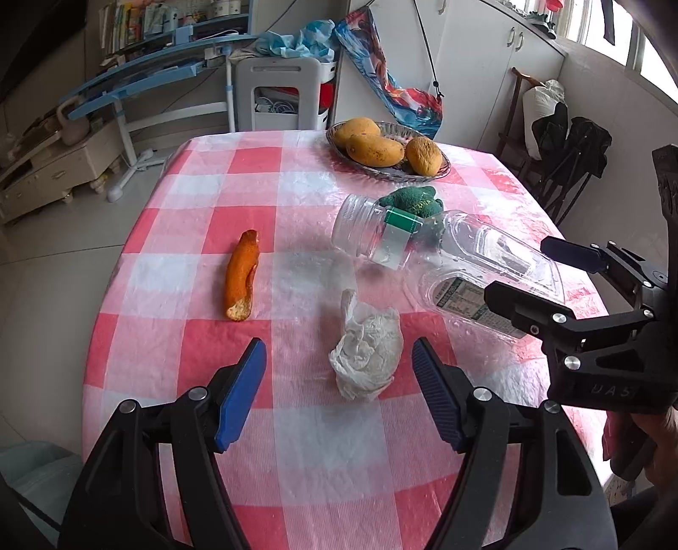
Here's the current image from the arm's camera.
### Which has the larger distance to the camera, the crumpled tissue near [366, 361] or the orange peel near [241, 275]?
The orange peel

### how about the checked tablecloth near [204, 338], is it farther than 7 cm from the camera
Yes

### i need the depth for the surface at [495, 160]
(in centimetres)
35.4 cm

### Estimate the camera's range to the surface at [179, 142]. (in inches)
42.5 in

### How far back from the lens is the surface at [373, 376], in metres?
0.124 m

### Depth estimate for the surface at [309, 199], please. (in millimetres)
223 mm

